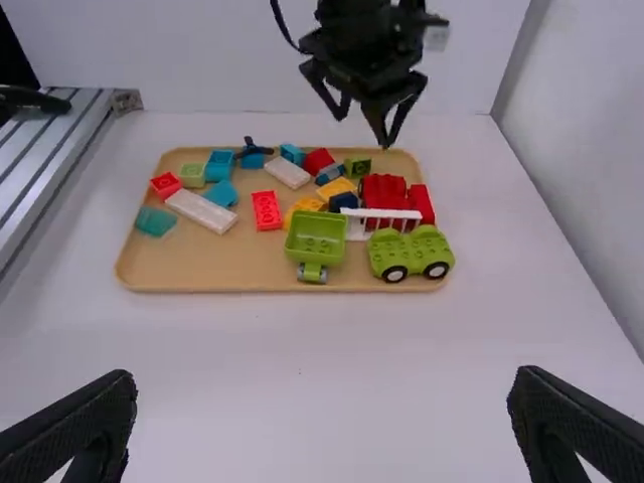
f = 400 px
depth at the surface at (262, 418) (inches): 13.6
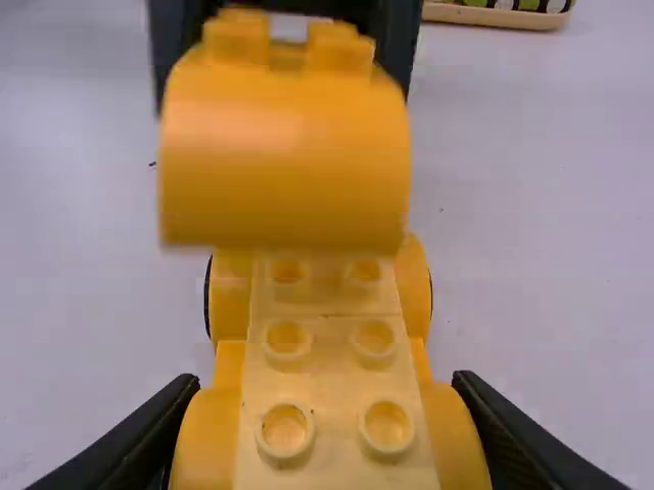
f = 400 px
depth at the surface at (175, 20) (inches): 2.6
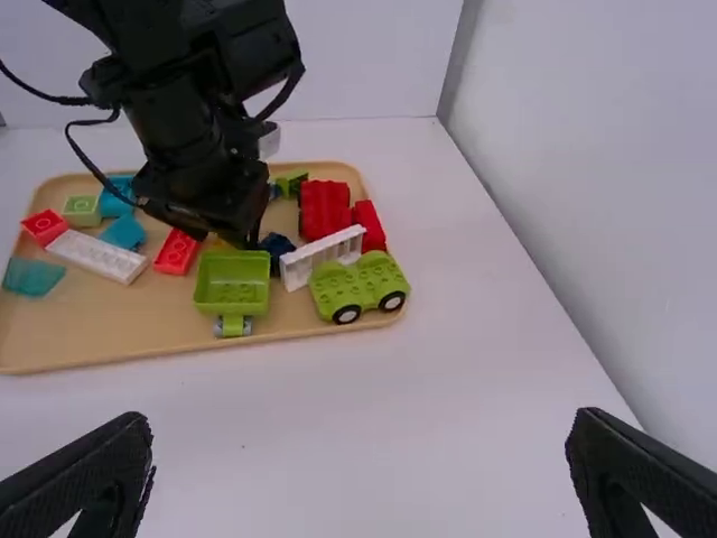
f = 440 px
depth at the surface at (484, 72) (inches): 24.7
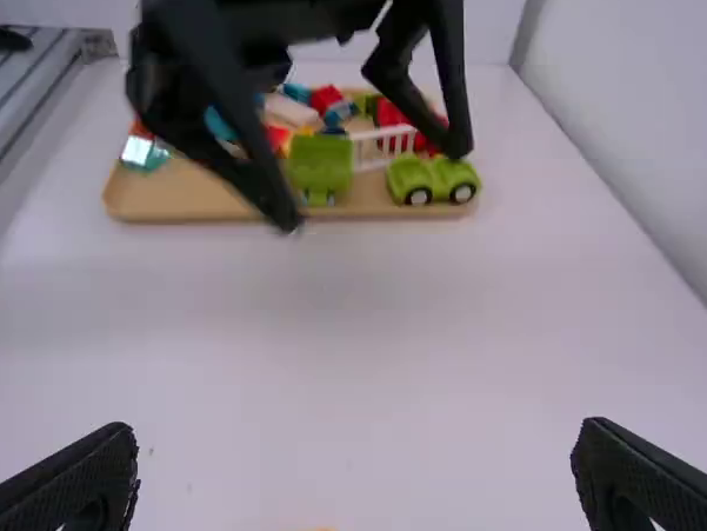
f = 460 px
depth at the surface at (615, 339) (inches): 15.0
